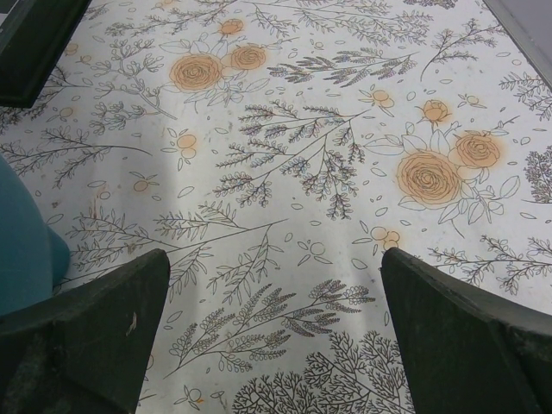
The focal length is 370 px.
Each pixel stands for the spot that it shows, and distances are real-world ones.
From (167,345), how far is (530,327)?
0.16 metres

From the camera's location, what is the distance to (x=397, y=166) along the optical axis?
0.772ft

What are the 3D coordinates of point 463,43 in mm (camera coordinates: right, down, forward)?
(146, -127, 288)

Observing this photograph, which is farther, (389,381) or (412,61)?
(412,61)

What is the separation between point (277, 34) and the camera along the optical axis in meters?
0.30

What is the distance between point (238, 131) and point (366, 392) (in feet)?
0.57

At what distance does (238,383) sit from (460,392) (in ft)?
0.39

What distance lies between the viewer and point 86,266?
20.8cm

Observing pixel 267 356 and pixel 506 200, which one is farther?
pixel 506 200

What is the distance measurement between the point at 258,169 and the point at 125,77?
133 millimetres

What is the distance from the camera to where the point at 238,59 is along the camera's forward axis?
286mm

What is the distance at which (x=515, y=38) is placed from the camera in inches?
11.45

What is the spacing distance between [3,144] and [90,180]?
7.4 cm

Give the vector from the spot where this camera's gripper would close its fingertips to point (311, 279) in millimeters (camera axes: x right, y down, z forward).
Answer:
(20, 19, 53)

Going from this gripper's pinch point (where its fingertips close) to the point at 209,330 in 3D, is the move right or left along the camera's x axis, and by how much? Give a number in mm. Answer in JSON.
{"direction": "left", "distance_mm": 34}

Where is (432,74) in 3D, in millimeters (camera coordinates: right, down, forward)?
(115, -97, 273)

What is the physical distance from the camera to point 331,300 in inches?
7.72

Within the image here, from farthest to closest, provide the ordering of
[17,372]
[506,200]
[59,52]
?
1. [59,52]
2. [506,200]
3. [17,372]

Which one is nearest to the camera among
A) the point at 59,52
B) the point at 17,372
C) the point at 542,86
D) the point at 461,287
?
the point at 17,372

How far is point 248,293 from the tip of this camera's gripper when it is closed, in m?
0.06

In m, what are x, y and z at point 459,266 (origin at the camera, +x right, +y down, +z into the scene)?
(0.101, 0.032, 0.203)

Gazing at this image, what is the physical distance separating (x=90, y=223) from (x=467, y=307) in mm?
206

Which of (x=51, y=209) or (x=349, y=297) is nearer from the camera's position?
(x=349, y=297)

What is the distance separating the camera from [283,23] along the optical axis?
0.998 ft

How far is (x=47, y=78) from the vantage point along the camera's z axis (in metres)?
0.28

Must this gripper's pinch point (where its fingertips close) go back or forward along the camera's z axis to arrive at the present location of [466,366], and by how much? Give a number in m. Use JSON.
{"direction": "back", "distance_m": 0.067}

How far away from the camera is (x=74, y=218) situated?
0.733ft
